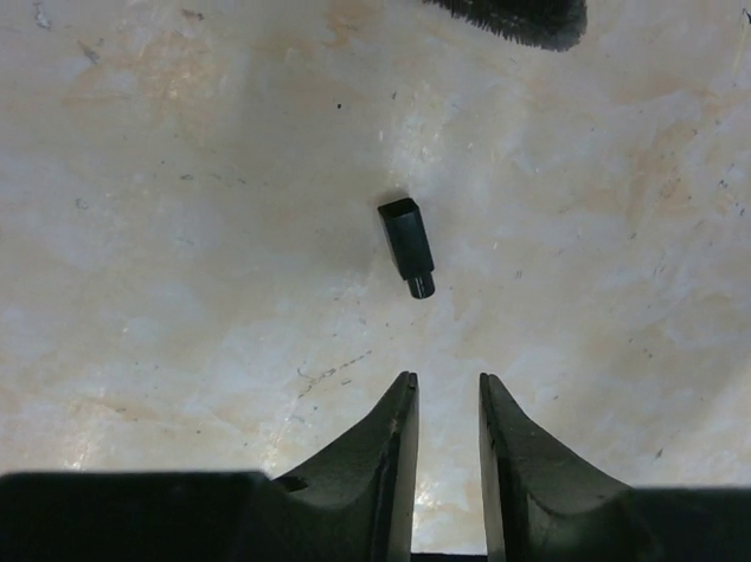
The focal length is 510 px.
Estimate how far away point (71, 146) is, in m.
0.137
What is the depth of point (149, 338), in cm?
17.2
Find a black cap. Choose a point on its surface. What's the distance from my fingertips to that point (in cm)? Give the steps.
Where the fingertips would meet: pixel (445, 350), depth ≈ 14.9 cm
Black cap: pixel (408, 246), depth ≈ 16.9 cm
Ahead = object depth - fingertip depth = 16.9 - 14.9 = 2.0 cm
Right of the fingertips ≈ -1.2 cm
Down from the fingertips ≈ -3.2 cm
Total distance = √(ahead² + right² + down²) = √(2.0² + (-1.2)² + (-3.2)²) = 4.0 cm
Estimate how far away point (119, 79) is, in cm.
13.2
